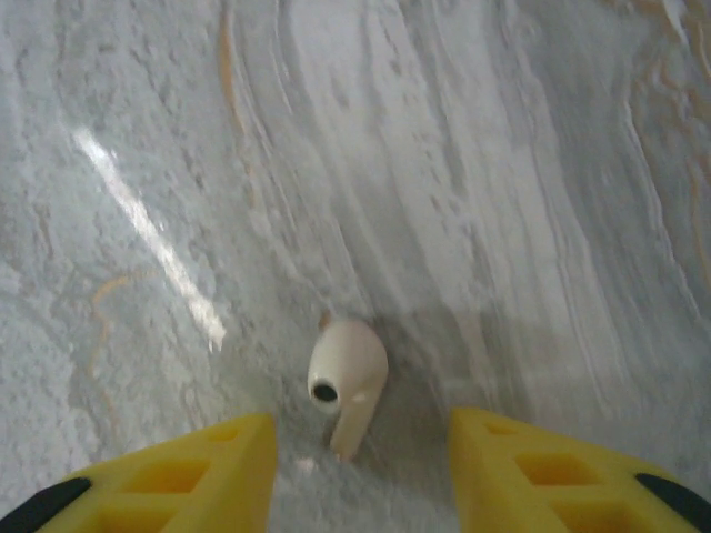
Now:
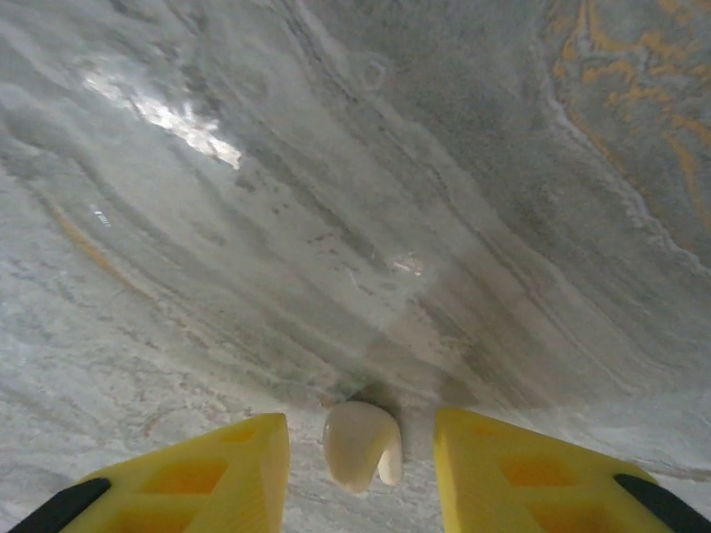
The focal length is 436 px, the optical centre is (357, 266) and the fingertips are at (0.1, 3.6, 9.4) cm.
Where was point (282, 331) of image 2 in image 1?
[337, 218]
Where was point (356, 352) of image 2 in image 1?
[389, 269]
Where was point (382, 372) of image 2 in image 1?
[401, 305]
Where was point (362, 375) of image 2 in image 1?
[380, 301]
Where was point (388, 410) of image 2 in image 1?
[385, 347]
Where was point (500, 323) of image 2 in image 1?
[525, 284]
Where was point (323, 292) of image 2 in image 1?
[398, 190]
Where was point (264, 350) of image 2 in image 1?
[306, 231]
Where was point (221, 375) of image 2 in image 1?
[241, 245]
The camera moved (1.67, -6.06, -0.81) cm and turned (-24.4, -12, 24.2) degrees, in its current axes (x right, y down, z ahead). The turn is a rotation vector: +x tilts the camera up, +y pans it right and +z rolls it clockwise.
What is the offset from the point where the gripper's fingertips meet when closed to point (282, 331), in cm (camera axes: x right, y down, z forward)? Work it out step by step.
In image 1: (337, 218)
Lens distortion: small
With the camera's turn undone = (337, 218) rotated by (24.4, 12, -24.2) degrees = (367, 6)
Parallax in y = 6 - 331 = -325 px
Pixels from centre = 6 - 266 = -260 px
Depth = (focal length * move down - pixels from centre * move ahead) / parallax = (436 * (-6.06) - (-260) * (-0.81)) / (-325) = (-2642.16 - 210.6) / (-325) = -2852.76 / (-325) = 8.8 cm
Right of the camera = (x - centre x) * depth / focal length = (282 - 357) * 8.8 / 436 = -1.5 cm
Down from the camera = (y - centre y) * depth / focal length = (331 - 266) * 8.8 / 436 = 1.3 cm
From the fingertips = (right, down, depth) - fingertips = (-1.5, 1.3, 8.8) - (0.1, 3.6, 9.4) = (-1.6, -2.3, -0.6) cm
Between the fingers? no
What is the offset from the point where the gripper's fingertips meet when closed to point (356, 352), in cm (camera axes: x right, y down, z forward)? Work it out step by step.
In image 1: (389, 269)
Lens distortion: small
With the camera's turn undone = (389, 269) rotated by (24.4, 12, -24.2) degrees = (446, 36)
Parallax in y = 36 - 352 = -316 px
Pixels from centre = 36 - 266 = -230 px
Depth = (focal length * move down - pixels from centre * move ahead) / parallax = (436 * (-6.06) - (-230) * (-0.81)) / (-316) = (-2642.16 - 186.3) / (-316) = -2828.46 / (-316) = 9.0 cm
Right of the camera = (x - centre x) * depth / focal length = (356 - 357) * 9.0 / 436 = 0.0 cm
Down from the camera = (y - centre y) * depth / focal length = (352 - 266) * 9.0 / 436 = 1.8 cm
From the fingertips = (right, down, depth) - fingertips = (0.0, 1.8, 9.0) - (0.1, 3.6, 9.4) = (-0.1, -1.8, -0.4) cm
Between the fingers? maybe
